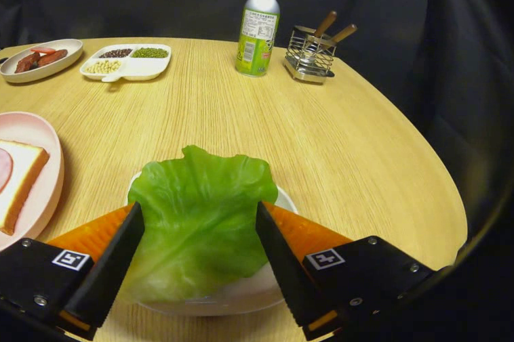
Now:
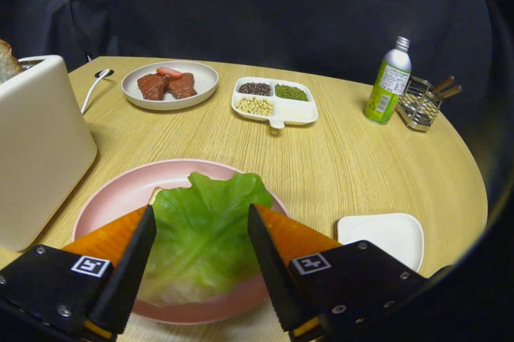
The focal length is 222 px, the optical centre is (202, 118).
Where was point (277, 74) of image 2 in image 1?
[152, 41]
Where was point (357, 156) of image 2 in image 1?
[202, 107]
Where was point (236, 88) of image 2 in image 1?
[97, 55]
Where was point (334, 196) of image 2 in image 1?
[151, 146]
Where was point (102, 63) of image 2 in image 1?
[3, 53]
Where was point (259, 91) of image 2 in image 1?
[118, 55]
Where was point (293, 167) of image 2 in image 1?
[115, 118]
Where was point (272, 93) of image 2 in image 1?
[128, 55]
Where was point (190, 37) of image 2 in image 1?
[81, 18]
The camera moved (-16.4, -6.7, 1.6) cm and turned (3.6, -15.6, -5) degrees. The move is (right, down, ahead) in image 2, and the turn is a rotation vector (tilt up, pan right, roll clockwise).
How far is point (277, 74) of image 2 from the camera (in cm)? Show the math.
Match in image 1: (152, 41)
Lens distortion: too large to triangulate
Depth by eye ~ 57.0 cm
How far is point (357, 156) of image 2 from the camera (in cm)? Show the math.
Match in image 1: (202, 107)
Lens distortion: too large to triangulate
Depth by eye ~ 29.4 cm
